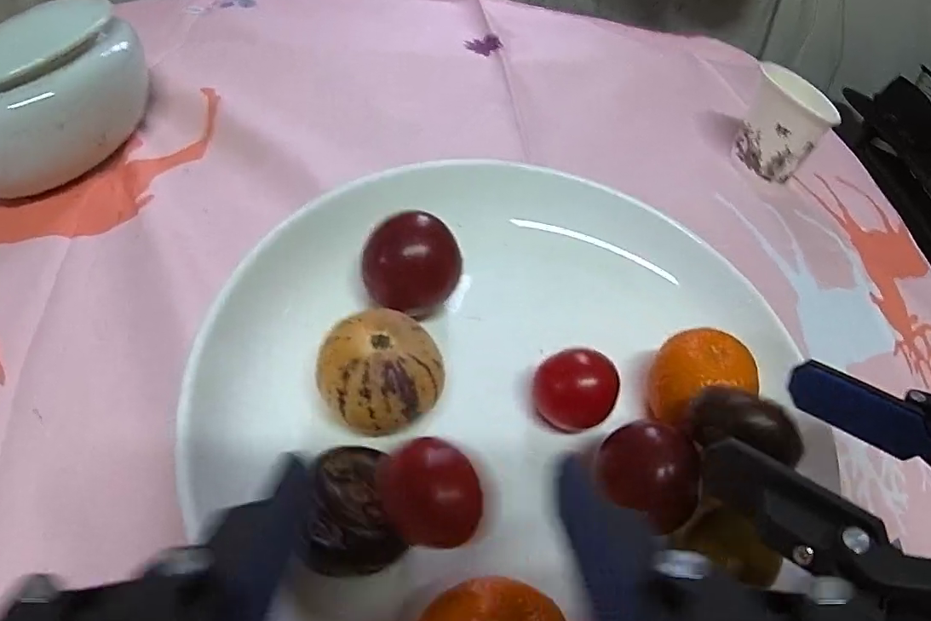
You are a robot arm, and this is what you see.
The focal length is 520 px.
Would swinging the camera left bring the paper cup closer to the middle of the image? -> no
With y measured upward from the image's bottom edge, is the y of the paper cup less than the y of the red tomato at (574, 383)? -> no
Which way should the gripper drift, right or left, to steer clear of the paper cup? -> left
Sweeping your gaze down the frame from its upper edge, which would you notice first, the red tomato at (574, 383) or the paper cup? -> the paper cup
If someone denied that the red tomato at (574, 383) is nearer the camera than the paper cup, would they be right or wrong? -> wrong
